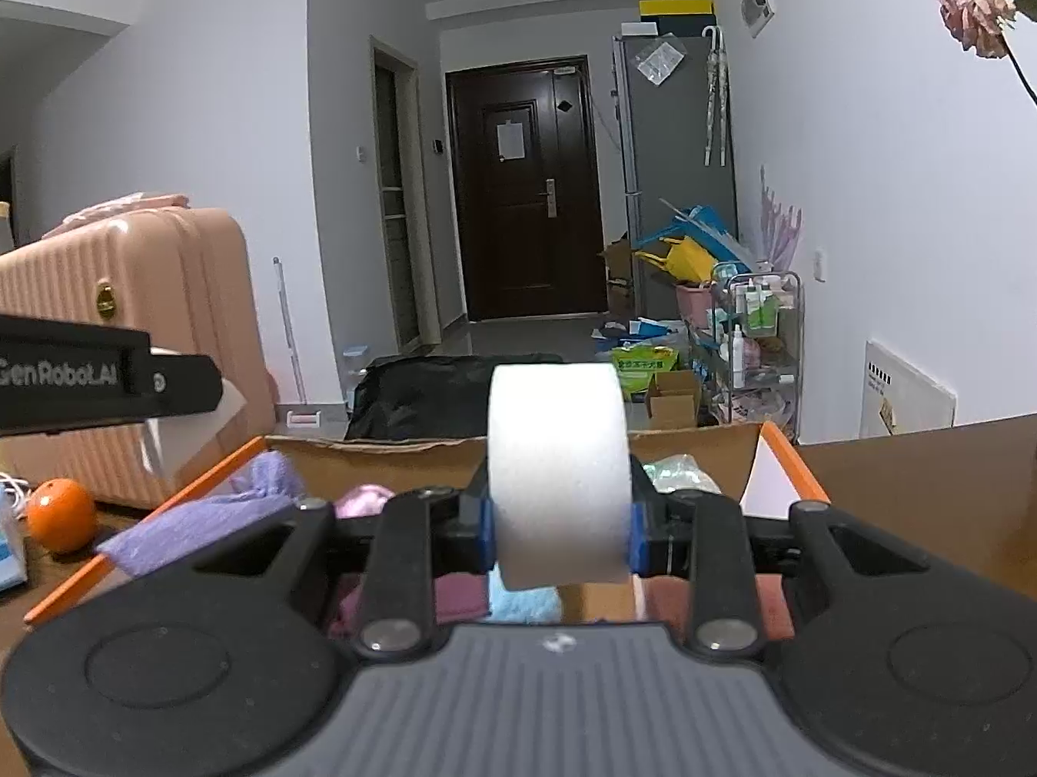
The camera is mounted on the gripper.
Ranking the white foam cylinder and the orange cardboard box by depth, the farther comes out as the orange cardboard box.
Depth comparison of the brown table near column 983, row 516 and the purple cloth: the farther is the brown table.
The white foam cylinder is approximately 0.028 m in width.
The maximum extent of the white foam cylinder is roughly 0.048 m.
